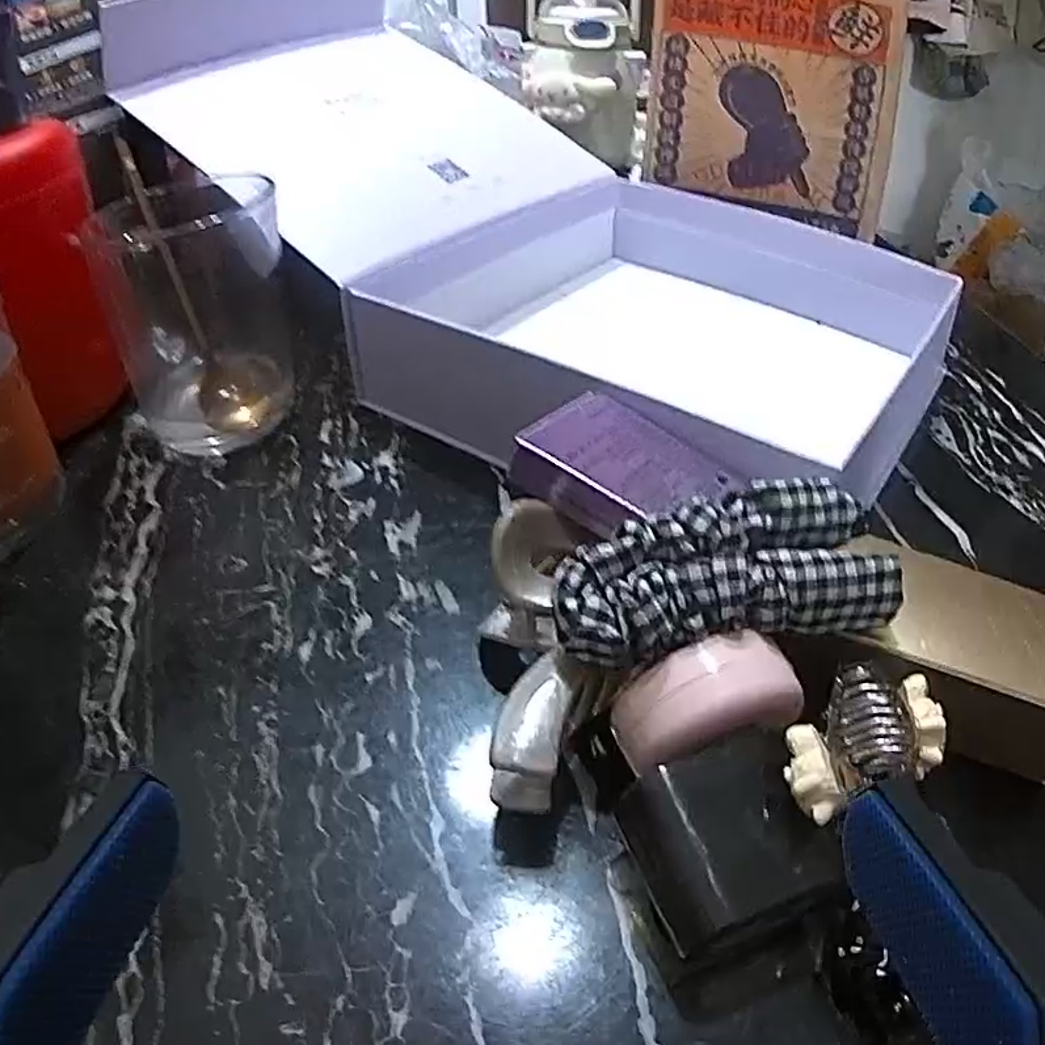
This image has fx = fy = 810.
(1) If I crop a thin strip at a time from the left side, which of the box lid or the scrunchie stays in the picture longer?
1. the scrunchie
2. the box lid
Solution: 1.
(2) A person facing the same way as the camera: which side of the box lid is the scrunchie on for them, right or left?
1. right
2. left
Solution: 1.
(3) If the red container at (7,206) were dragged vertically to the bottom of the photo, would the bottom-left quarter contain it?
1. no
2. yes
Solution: 2.
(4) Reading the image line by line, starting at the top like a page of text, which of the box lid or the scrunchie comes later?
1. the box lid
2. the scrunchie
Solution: 2.
